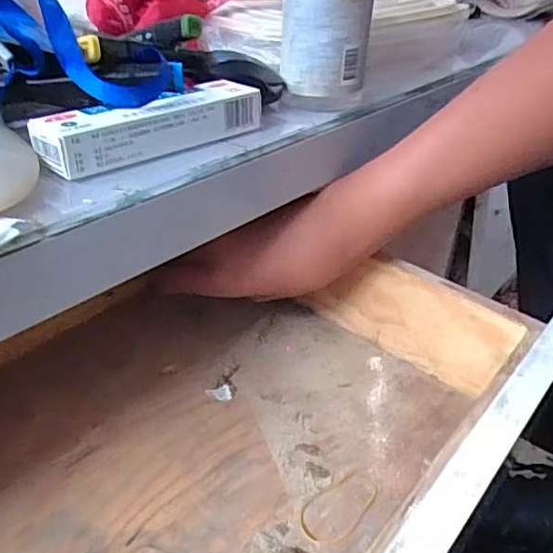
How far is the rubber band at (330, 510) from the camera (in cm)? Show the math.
Edges: (304, 539), (371, 476)
Physical size: about 5.2 cm
Size in pixels = sqrt((371 - 304)^2 + (539 - 476)^2) = 92 px
Focal length: about 580 px
Depth = focal length * physical size / size in pixels = 580 * 5.2 / 92 = 32.8 cm
